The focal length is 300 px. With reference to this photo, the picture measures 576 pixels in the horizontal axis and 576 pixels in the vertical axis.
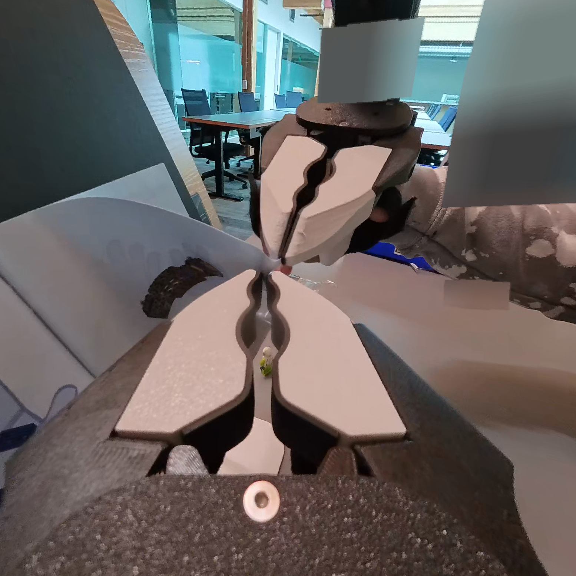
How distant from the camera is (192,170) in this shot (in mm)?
255

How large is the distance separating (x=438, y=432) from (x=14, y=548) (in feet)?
0.259

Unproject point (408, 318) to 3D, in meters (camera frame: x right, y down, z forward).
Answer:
(0.209, 0.054, 0.545)

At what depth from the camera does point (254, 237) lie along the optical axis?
0.828m

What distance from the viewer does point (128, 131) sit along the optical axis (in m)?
0.180

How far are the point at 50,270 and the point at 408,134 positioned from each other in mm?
197

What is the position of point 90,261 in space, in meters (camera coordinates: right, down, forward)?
(-0.085, -0.011, 0.122)

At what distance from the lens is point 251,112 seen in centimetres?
445.4

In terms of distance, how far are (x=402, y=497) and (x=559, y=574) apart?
0.350 metres

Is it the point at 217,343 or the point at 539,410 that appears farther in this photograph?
the point at 539,410

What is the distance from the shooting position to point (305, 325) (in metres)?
0.094

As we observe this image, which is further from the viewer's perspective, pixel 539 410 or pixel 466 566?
pixel 539 410

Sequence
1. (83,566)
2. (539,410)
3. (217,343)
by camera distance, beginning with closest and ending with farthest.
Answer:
(83,566) → (217,343) → (539,410)

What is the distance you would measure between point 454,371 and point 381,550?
1.520ft

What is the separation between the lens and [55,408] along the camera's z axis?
0.100 meters

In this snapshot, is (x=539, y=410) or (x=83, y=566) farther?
(x=539, y=410)

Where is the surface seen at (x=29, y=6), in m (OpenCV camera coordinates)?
(-0.121, -0.130, 0.133)

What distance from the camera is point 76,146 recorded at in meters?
0.141

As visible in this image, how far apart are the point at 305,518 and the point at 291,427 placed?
0.078 feet

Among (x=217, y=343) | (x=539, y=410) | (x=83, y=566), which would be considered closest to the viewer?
(x=83, y=566)

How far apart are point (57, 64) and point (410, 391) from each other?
0.208 metres

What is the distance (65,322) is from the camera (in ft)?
0.371

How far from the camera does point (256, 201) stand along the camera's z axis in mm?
168
